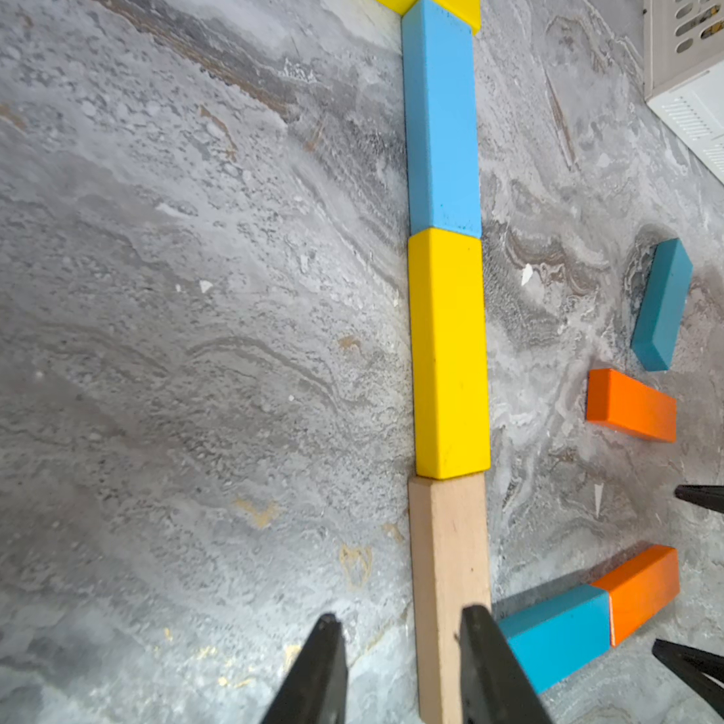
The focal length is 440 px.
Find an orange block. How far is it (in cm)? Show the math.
Pixel: (640, 587)
Edges: (623, 564), (654, 614)
Apparent span = √((654 − 623)² + (614 − 564)²) = 59 px
Real span ≈ 3.6 cm
Depth = focal length × real span ÷ apparent span = 440 × 3.6 ÷ 59 = 26.8 cm
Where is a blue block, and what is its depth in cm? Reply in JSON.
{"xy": [443, 151], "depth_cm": 17.2}
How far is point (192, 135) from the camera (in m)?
0.131
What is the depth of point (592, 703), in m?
0.244
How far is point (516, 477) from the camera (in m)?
0.213
